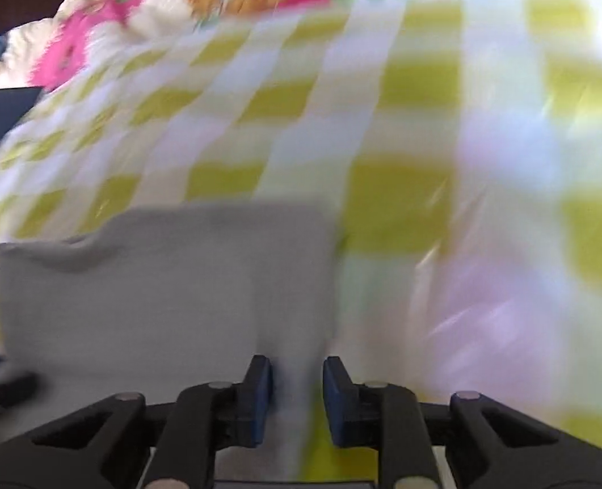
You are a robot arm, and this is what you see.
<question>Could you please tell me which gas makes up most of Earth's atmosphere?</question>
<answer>Nitrogen.</answer>
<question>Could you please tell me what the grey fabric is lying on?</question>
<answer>The grey fabric is lying on a checked cover.</answer>
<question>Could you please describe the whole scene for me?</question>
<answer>A piece of grey fabric lies on a shiny, checked cover in yellow-green, white and pale tones. The two black fingers of a gripper reach in from the bottom edge, and some pink and white material is visible at the top left. The picture is rather blurry.</answer>
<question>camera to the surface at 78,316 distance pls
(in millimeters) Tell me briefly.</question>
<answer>Somewhere near 190mm.</answer>
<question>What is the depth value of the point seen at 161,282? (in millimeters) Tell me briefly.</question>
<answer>The point seen at 161,282 sits about 184mm away.</answer>
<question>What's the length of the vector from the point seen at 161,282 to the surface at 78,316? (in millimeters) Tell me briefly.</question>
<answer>It comes to 52mm.</answer>
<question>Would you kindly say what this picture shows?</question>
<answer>It shows a black gripper over a grey cloth item spread on a yellow-green and white checked surface.</answer>
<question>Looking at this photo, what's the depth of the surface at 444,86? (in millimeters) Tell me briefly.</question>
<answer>I'd estimate 258mm.</answer>
